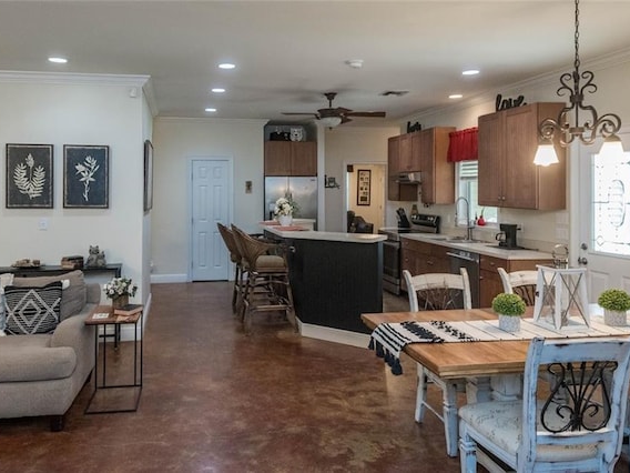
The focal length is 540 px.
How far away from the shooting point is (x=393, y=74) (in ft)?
18.2

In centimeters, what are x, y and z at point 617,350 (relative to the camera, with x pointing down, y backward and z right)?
(42, -200, 112)

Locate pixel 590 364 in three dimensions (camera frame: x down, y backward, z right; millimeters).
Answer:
(525, -2221, 1130)

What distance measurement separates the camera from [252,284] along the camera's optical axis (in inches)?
237

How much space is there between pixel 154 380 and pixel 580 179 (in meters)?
4.21

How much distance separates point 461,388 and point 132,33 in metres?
3.38

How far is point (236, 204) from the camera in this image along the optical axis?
9.28 meters

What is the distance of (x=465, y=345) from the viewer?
2.46 metres

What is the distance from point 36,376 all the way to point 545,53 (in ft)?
15.1

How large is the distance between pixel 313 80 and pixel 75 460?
4232 mm

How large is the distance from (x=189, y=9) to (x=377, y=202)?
26.3 feet

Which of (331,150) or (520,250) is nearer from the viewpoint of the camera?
(520,250)

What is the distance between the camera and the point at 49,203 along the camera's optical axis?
17.9 feet

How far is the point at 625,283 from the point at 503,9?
2.59 m

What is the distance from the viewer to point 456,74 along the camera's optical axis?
552 centimetres

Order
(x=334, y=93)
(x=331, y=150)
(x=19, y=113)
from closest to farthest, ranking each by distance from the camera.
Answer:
(x=19, y=113)
(x=334, y=93)
(x=331, y=150)

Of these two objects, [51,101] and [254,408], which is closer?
[254,408]

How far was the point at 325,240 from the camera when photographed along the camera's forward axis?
17.5ft

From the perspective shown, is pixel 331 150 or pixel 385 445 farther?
pixel 331 150

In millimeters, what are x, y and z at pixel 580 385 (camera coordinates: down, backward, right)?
(575, -2089, 1025)

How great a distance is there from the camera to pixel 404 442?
322 centimetres

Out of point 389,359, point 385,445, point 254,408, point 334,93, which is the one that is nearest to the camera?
point 389,359

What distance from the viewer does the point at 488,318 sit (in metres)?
3.02
